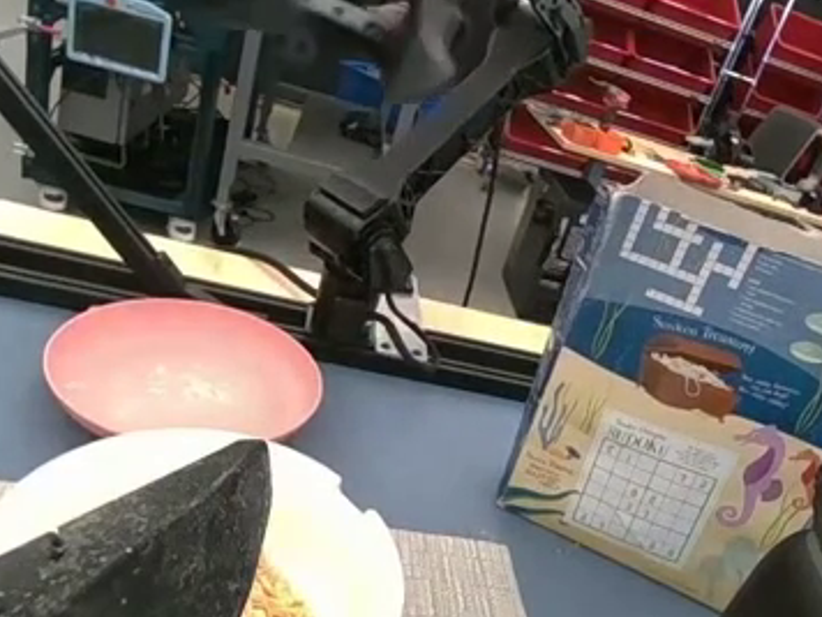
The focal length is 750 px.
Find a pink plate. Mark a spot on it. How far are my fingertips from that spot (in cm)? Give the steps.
Where the fingertips would meet: at (535, 467), depth: about 10.9 cm
Pink plate: at (160, 361), depth: about 56.8 cm
Forward = object depth - fingertip depth = 56.8 - 10.9 = 45.9 cm
Right of the fingertips: about -24.0 cm
Down from the fingertips: about -0.2 cm
Straight-line distance = sqrt(forward^2 + right^2 + down^2) = sqrt(45.9^2 + (-24.0)^2 + (-0.2)^2) = 51.8 cm
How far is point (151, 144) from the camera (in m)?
2.628
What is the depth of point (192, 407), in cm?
54.5
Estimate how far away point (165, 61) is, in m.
2.184
